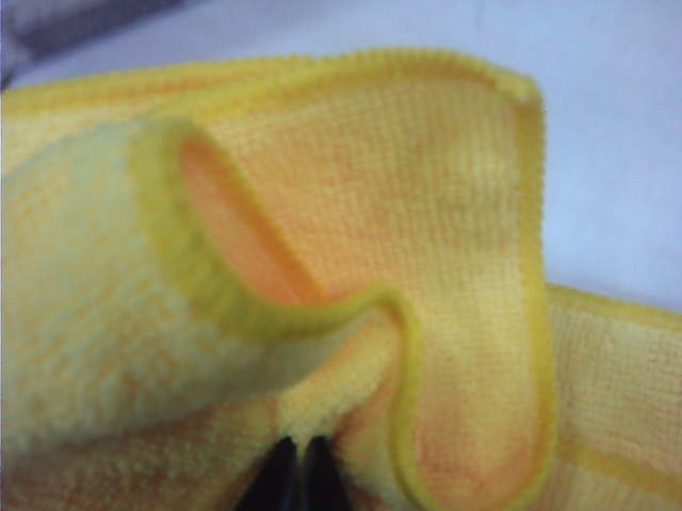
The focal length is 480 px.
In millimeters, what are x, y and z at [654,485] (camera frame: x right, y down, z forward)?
(68, 52, 107)

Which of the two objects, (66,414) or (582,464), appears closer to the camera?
(66,414)

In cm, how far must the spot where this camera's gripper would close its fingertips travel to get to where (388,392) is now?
2.0

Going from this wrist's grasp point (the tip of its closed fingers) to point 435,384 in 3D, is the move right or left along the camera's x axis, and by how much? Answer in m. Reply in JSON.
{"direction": "right", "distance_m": 0.028}

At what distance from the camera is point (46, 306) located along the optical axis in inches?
3.22

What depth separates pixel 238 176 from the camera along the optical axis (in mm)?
98

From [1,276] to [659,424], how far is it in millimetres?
137

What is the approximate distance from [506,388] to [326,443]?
41 millimetres

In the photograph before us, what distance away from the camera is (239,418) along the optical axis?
0.304ft

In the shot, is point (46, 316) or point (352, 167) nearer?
point (46, 316)

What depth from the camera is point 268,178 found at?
10.1cm

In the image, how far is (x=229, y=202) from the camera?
3.81 inches

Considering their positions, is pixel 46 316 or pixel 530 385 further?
pixel 530 385

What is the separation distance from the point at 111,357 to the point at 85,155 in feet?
0.120

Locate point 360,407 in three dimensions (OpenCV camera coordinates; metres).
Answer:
(0.003, 0.031, 0.097)

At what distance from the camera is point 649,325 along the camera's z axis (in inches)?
4.50

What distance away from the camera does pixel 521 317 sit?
0.351 ft

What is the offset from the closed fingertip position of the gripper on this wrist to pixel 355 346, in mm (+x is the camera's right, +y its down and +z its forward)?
(11, -18, 3)

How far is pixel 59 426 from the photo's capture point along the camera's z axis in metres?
0.081

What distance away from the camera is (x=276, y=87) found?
98mm

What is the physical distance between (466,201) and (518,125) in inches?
0.81

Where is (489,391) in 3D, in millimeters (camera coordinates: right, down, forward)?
(31, 30, 106)

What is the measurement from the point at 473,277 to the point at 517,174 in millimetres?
24

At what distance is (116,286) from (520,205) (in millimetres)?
83
